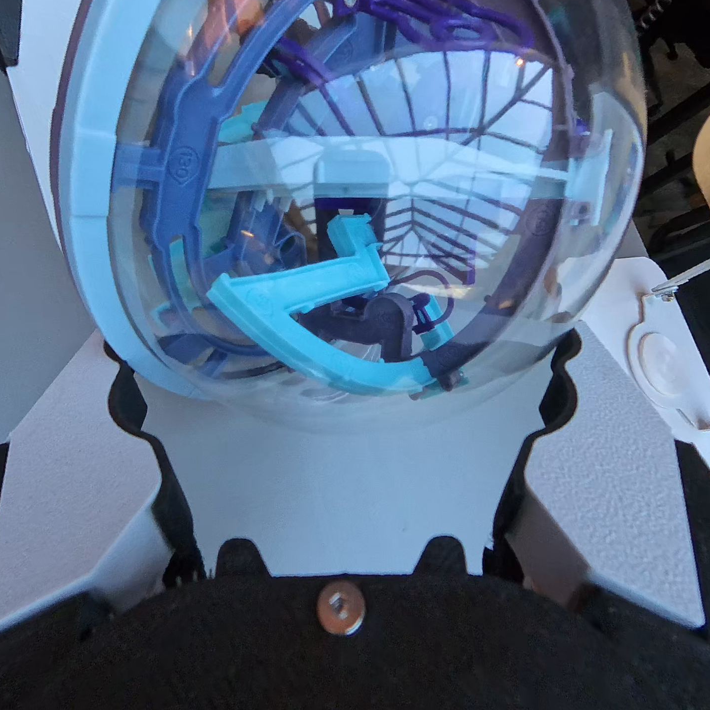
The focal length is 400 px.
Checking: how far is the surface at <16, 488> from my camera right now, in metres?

0.070 metres.

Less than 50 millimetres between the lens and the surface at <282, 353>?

No.

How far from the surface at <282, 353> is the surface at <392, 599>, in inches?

2.1 inches.

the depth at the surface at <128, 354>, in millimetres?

98 millimetres.

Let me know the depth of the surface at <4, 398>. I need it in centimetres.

19.2 centimetres.

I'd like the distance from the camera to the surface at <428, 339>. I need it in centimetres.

10.1 centimetres.

